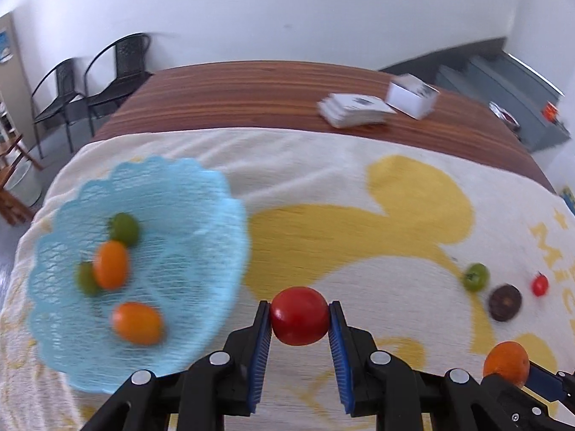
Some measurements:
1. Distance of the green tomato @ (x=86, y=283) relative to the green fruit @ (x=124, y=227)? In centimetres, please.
6.5 cm
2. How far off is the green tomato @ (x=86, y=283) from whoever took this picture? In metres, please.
0.177 m
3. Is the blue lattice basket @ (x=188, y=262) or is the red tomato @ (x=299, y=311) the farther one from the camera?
the blue lattice basket
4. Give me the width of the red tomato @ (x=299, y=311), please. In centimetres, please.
2.5 cm
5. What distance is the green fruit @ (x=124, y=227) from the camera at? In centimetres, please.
20.4 cm
